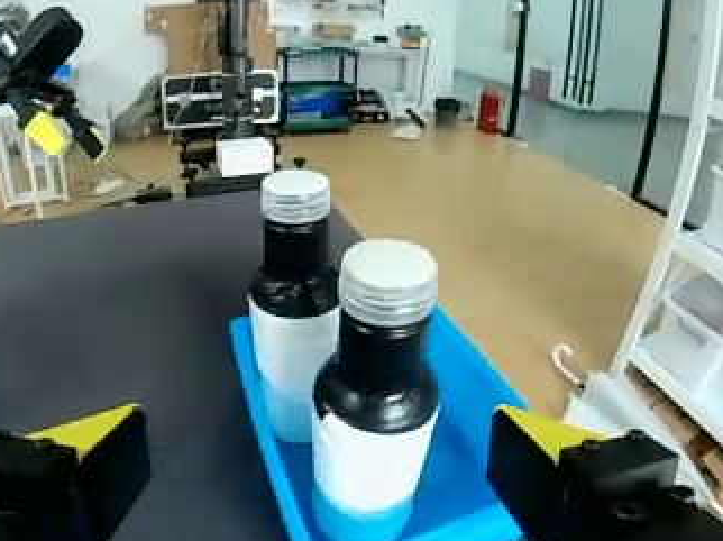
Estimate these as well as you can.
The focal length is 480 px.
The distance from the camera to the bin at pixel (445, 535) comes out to 0.217m.
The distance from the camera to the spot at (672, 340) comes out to 1.243m.
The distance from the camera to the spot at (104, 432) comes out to 0.080m.
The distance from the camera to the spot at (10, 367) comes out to 0.369m.
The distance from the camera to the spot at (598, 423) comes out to 1.288m.
